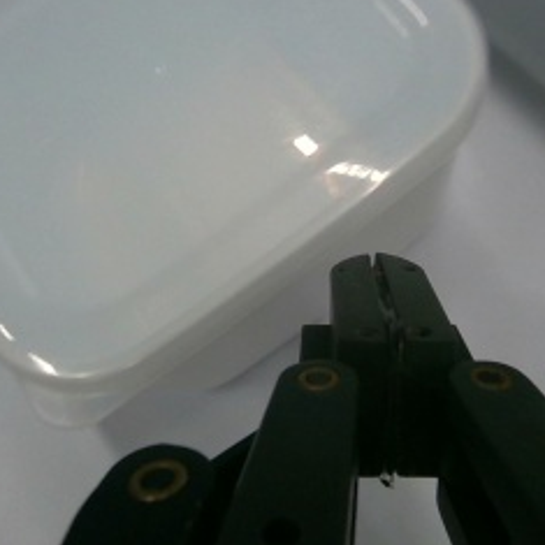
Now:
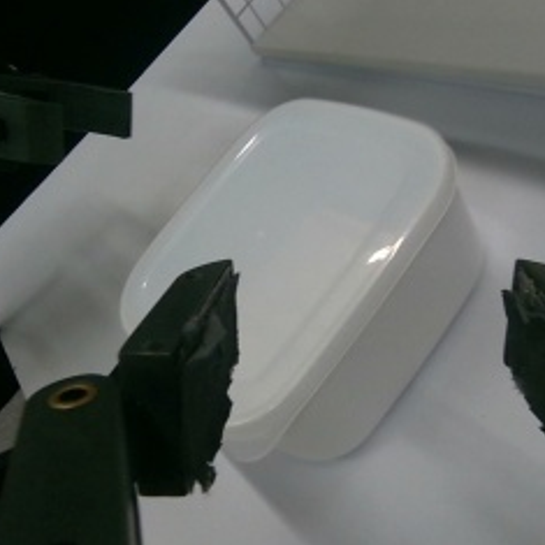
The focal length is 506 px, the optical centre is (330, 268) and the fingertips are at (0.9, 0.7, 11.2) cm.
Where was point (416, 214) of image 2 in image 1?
[415, 145]
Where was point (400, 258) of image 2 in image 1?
[375, 199]
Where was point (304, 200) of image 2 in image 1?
[249, 41]
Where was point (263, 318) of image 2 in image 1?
[139, 211]
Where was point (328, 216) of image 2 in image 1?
[281, 84]
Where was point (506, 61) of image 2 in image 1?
out of view
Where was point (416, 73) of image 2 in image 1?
out of view
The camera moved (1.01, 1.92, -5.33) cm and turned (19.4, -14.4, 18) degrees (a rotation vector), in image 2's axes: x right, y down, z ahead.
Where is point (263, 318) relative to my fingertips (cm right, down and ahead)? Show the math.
In image 1: (139, 211)
Lens distortion: small
Without the rotation = (139, 211) rotated by (-19.4, 14.4, -18) degrees = (288, 422)
Shift in y = 422 - 318 = 104 px
Pixels from centre = 422 - 268 = 154 px
Depth = (focal length * move down - pixels from centre * move ahead) / shift = (506 * 1.92 - 154 * (-5.33)) / 104 = (971.52 - (-820.82)) / 104 = 1792.34 / 104 = 17.2 cm
Right of the camera = (x - centre x) * depth / focal length = (263 - 330) * 17.2 / 506 = -2.3 cm
Down from the camera = (y - centre y) * depth / focal length = (318 - 268) * 17.2 / 506 = 1.7 cm
Offset = (right, down, depth) - fingertips = (-2.3, 1.7, 17.2) - (0.9, 0.7, 11.2) = (-3.2, 1.0, 6.0) cm
If I closed now, would that point be between the fingertips? no
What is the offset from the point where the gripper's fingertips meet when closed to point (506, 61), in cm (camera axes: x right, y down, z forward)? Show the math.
In image 1: out of view, so can't triangulate
Depth by eye ~ 23.7 cm
Right of the camera = (x - centre x) * depth / focal length = (506 - 330) * 23.7 / 506 = 8.2 cm
Down from the camera = (y - centre y) * depth / focal length = (61 - 268) * 23.7 / 506 = -9.7 cm
Offset = (right, down, depth) - fingertips = (8.2, -9.7, 23.7) - (0.9, 0.7, 11.2) = (7.3, -10.4, 12.5) cm
If I closed now, would that point be between the fingertips? no
